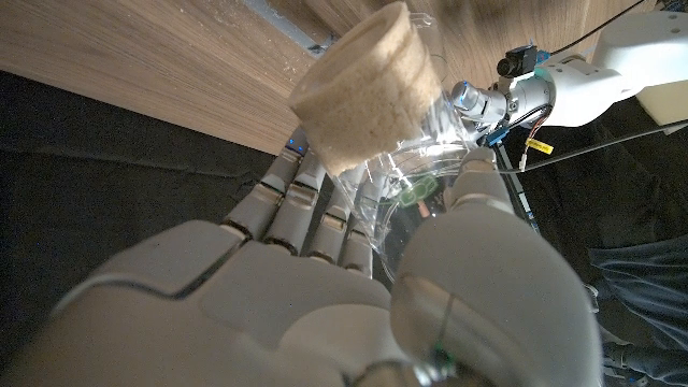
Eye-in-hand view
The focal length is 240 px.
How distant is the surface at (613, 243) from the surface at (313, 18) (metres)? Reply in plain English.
Going straight from the surface at (313, 18) to the surface at (613, 243) covers 1.439 metres.

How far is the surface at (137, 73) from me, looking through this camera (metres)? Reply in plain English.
The surface at (137, 73) appears at a camera distance of 0.344 metres.

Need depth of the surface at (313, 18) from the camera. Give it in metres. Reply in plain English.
From where the picture was taken, the surface at (313, 18) is about 0.329 metres away.

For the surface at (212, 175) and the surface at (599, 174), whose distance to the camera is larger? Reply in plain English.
For the surface at (212, 175) versus the surface at (599, 174), the deeper object is the surface at (599, 174).

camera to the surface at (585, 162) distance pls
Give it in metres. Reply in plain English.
The range from the camera to the surface at (585, 162) is 1.105 metres.

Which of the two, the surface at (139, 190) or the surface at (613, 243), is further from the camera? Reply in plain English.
Between the surface at (139, 190) and the surface at (613, 243), the one lying at greater depth is the surface at (613, 243).

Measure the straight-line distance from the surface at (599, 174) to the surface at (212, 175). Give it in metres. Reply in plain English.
distance from the surface at (599, 174) to the surface at (212, 175) is roughly 1.495 metres

